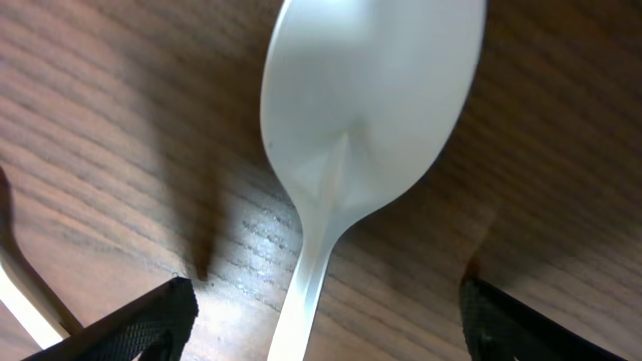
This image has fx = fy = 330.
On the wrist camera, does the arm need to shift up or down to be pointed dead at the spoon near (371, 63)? up
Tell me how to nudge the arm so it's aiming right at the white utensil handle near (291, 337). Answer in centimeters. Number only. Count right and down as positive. [-1.0, +2.3]
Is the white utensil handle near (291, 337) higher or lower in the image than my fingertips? lower
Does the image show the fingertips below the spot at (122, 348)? no
